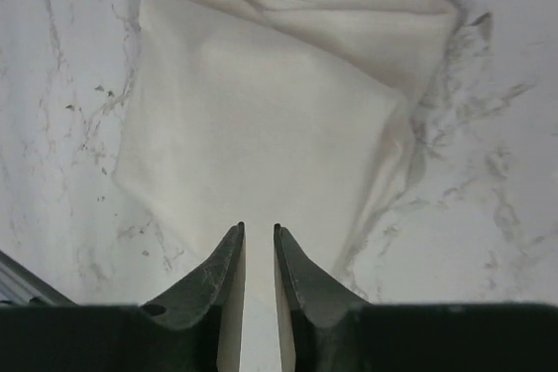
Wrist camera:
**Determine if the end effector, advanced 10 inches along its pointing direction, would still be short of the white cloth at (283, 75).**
No

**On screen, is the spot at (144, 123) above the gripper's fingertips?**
Yes

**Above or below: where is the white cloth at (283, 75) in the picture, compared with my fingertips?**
Above

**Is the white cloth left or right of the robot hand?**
Right

